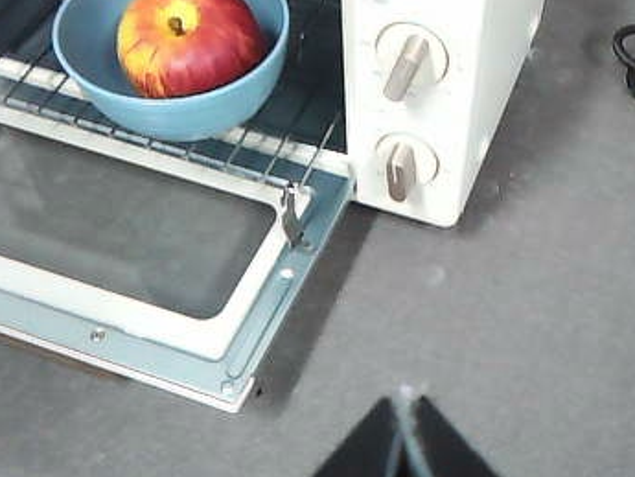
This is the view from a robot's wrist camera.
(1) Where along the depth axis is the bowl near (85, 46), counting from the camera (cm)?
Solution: Roughly 46.7cm from the viewpoint.
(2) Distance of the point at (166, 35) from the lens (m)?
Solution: About 0.431m.
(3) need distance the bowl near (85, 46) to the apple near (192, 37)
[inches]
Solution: Just about 2.9in.
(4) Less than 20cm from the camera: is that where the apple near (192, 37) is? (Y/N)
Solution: N
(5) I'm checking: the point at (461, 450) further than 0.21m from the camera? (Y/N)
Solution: N
